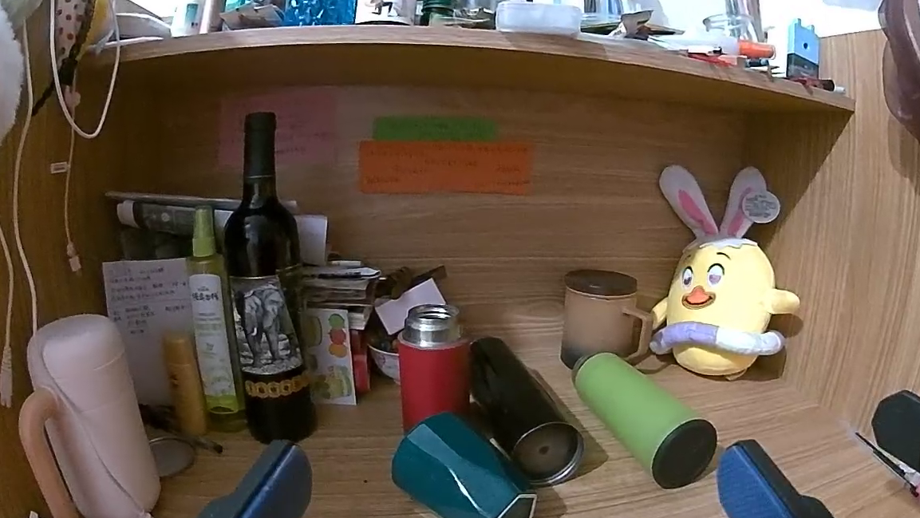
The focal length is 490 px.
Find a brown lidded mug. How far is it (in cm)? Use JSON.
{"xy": [600, 317], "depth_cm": 56.9}
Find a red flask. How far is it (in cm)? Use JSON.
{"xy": [434, 365], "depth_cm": 38.9}
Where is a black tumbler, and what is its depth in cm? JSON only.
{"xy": [524, 417], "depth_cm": 38.8}
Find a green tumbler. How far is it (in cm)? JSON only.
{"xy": [644, 421], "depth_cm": 39.3}
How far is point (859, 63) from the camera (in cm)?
40.0
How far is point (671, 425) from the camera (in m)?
0.37
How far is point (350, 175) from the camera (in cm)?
54.3
